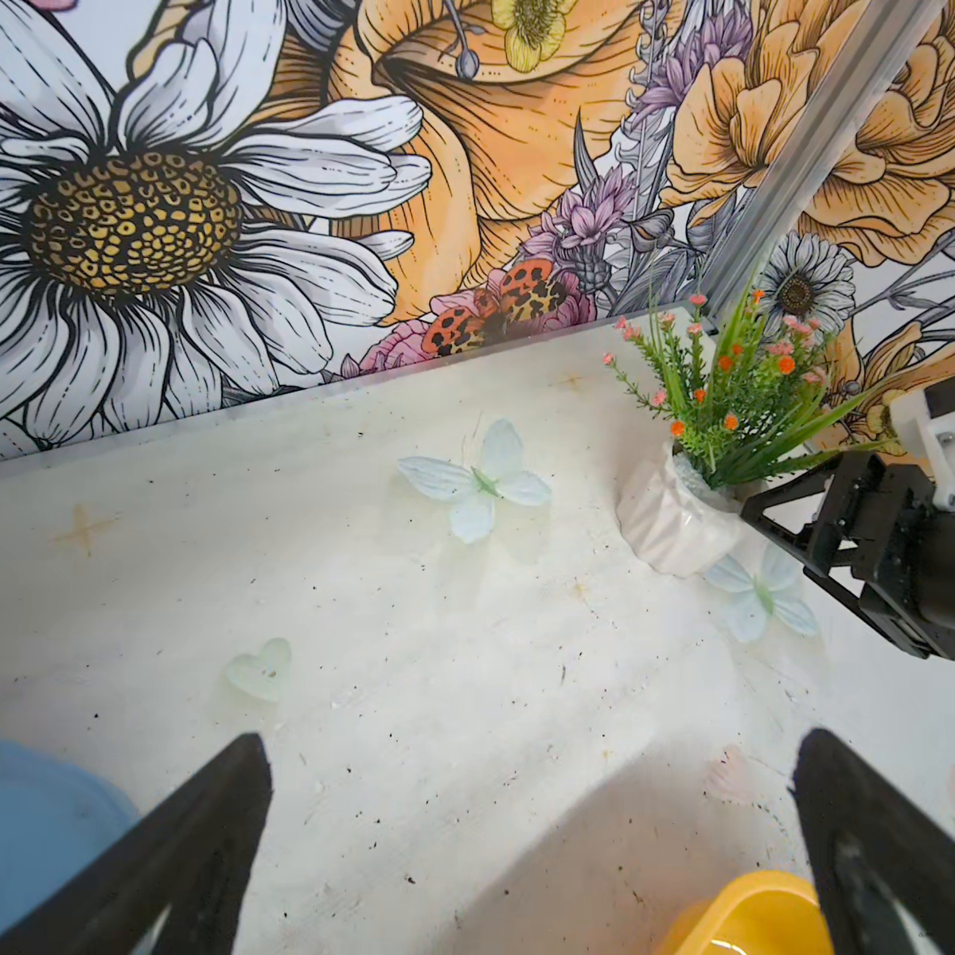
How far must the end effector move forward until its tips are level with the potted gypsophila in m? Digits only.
0.261

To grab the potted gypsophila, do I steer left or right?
right

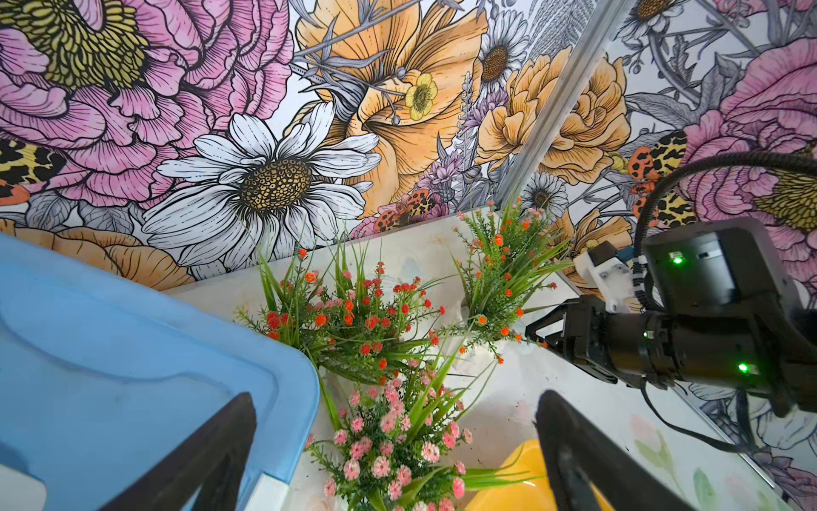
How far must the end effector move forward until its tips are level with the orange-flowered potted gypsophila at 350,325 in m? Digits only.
0.152

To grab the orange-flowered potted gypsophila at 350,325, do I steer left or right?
left

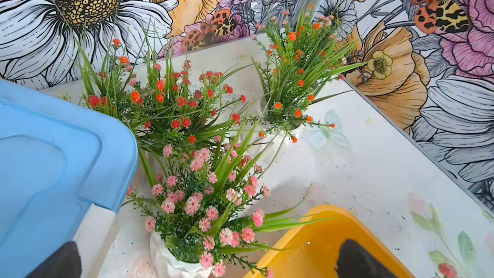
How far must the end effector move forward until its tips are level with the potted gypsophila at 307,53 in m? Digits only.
0.375

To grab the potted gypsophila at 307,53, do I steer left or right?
right

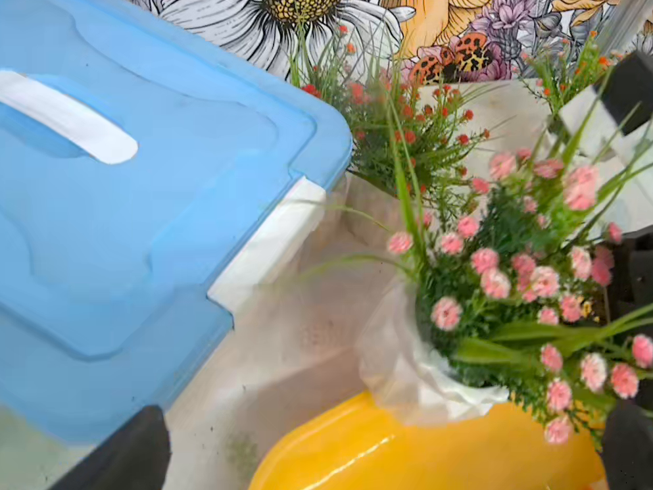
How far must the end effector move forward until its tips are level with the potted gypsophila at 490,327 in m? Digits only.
0.090

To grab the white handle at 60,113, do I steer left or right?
left

